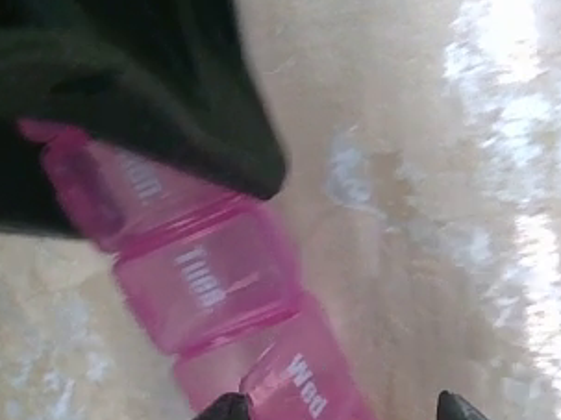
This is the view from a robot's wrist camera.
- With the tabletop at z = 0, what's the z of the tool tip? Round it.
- 6 cm
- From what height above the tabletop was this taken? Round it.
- 21 cm
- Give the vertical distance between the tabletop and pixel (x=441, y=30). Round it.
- 0 cm
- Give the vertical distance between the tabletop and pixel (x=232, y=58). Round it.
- 7 cm
